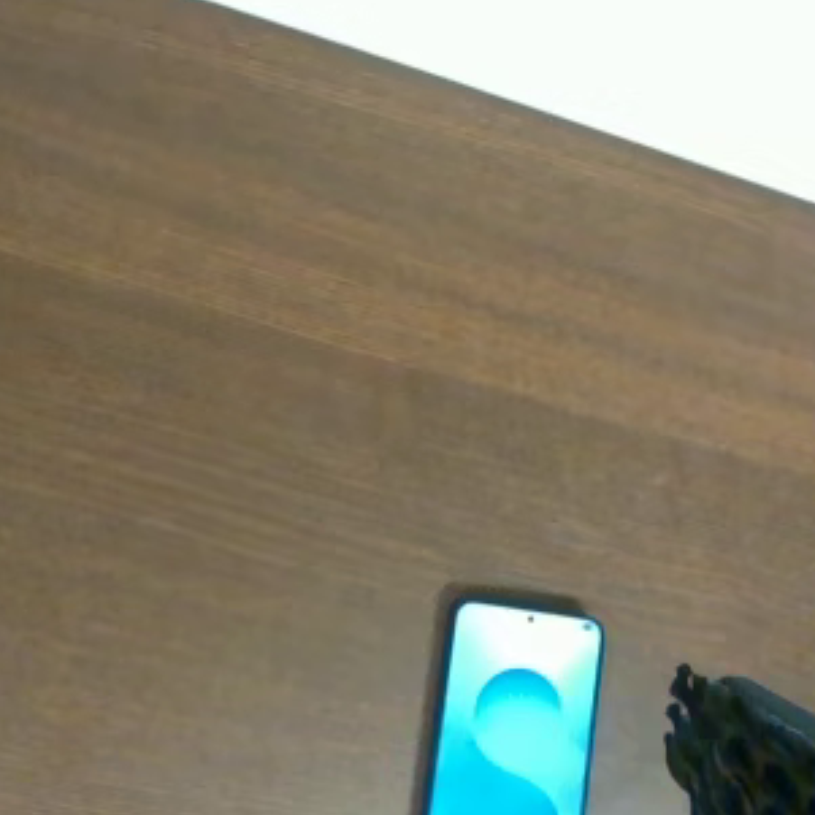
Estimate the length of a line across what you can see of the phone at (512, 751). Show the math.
Actual size ≈ 7.6 cm
Endpoints: (433, 741), (588, 761)
Apparent size = √((588 − 433)² + (761 − 741)²) = 156 px
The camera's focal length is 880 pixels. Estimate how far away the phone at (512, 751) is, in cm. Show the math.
Distance = focal length × actual size / apparent size = 880 × 7.6 / 156 = 42.9 cm
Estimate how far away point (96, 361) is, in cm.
39.9
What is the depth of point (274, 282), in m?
0.420
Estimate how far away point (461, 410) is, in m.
0.429
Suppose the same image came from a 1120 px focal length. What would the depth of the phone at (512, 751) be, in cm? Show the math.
Distance = focal length × actual size / apparent size = 1120 × 7.6 / 156 = 54.6 cm
